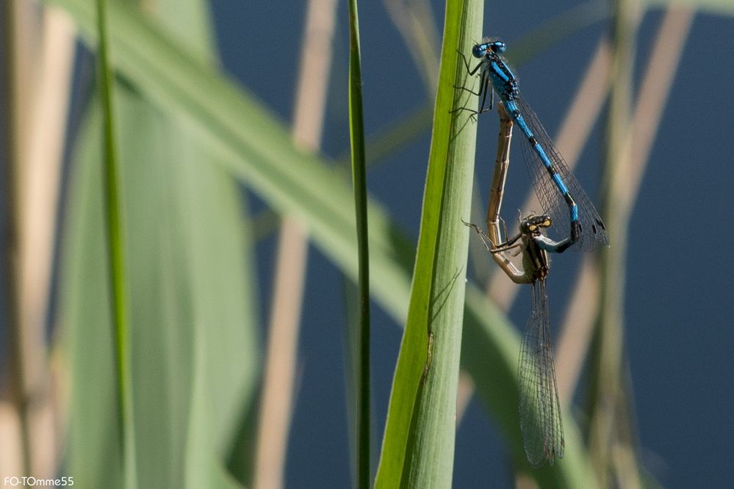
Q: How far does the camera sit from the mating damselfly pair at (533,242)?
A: 13 cm
